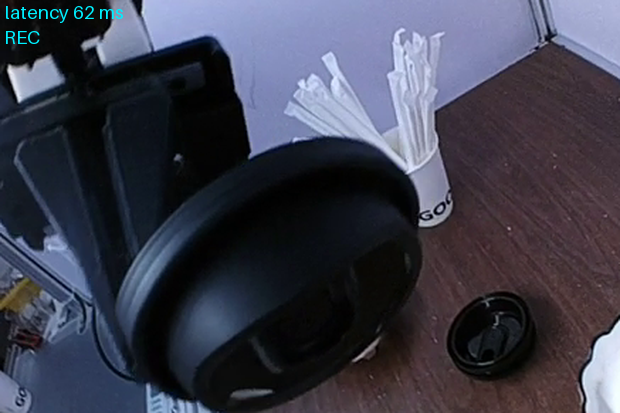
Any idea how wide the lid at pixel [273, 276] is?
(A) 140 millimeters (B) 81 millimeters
(B) 81 millimeters
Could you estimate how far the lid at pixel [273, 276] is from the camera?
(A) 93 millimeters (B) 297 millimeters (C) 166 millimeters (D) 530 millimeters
(A) 93 millimeters
